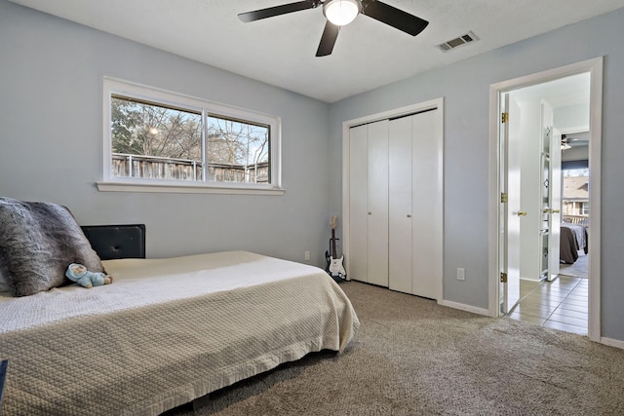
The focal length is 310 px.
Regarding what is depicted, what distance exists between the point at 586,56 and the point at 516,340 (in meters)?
2.14

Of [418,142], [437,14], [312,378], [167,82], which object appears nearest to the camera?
[312,378]

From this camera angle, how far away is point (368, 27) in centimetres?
238

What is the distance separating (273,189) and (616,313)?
3.07 meters

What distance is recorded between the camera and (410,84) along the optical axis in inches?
131

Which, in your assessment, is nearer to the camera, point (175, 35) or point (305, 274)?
point (305, 274)

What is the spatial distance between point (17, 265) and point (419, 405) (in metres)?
2.08

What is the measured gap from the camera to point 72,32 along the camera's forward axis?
2.30 m

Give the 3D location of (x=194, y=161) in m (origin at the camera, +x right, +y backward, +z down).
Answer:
(-1.16, -3.04, -0.46)

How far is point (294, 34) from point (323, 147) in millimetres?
1804

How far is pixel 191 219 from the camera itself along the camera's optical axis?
2.91 metres

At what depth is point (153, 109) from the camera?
280cm

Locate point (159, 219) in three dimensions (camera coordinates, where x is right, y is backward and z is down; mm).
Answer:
(-1347, -2721, 103)

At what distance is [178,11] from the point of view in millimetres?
2166

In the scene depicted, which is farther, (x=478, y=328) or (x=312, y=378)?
(x=478, y=328)

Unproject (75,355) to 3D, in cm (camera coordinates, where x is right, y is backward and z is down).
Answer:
(-91, -119, 57)

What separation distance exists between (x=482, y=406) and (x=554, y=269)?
146 inches

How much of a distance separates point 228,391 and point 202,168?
2092 millimetres

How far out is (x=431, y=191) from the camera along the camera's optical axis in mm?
3229

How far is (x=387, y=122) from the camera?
3.62 meters

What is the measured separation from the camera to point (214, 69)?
3.06 meters

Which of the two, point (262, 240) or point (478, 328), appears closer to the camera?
point (478, 328)

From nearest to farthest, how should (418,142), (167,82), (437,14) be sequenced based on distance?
(437,14) < (167,82) < (418,142)
